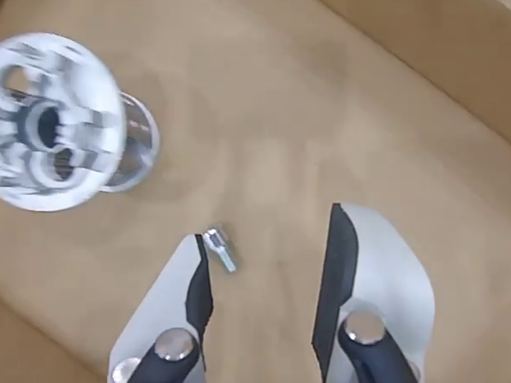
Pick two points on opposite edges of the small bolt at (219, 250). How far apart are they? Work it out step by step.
Physical size ~ 2.1 cm
Edges: (211, 228), (228, 272)
Apparent size = sqrt((228 - 211)**2 + (272 - 228)**2) = 47 px
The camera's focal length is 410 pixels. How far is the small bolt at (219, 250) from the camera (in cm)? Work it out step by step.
Depth = focal length * physical size / apparent size = 410 * 2.1 / 47 = 18.3 cm
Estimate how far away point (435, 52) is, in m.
0.155
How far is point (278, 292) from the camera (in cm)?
19.4
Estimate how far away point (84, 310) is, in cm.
20.2
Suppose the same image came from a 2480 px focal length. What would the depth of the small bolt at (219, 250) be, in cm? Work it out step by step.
Depth = focal length * physical size / apparent size = 2480 * 2.1 / 47 = 110.8 cm
